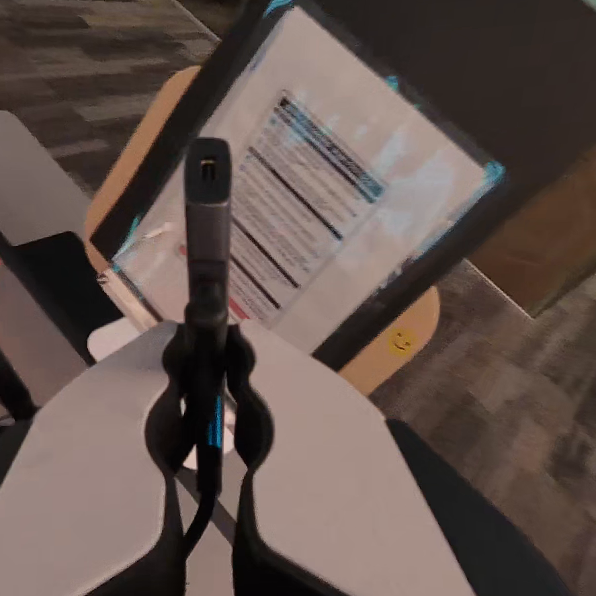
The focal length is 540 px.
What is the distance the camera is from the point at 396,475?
84 millimetres

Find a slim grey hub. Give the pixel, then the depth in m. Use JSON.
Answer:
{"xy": [207, 216], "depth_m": 0.101}

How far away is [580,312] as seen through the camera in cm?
313.4

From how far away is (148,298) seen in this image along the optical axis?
1.789 feet

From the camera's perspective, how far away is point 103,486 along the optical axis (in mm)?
75

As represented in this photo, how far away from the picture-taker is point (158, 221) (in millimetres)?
541

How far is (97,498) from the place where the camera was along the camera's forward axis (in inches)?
2.87

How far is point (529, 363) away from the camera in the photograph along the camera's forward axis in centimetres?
255.8

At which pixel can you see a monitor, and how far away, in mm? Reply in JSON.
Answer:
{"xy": [305, 202], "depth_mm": 480}

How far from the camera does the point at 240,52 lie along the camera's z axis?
49.2 cm
